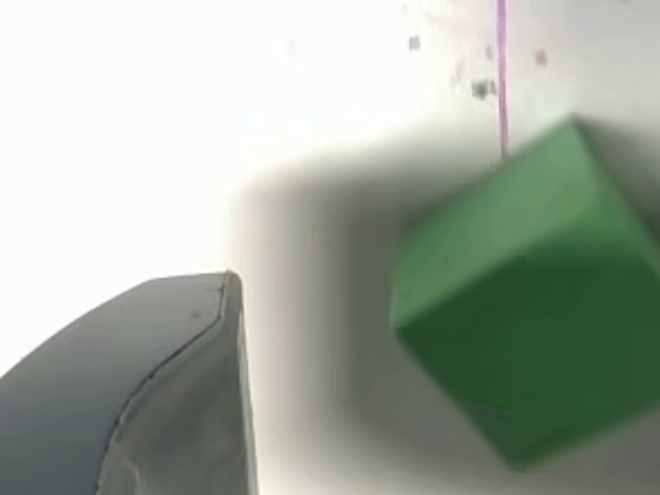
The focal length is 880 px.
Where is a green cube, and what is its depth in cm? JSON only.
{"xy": [540, 301], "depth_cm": 14.2}
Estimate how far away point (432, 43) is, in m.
0.162
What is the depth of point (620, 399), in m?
0.149
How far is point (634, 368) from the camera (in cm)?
14.5
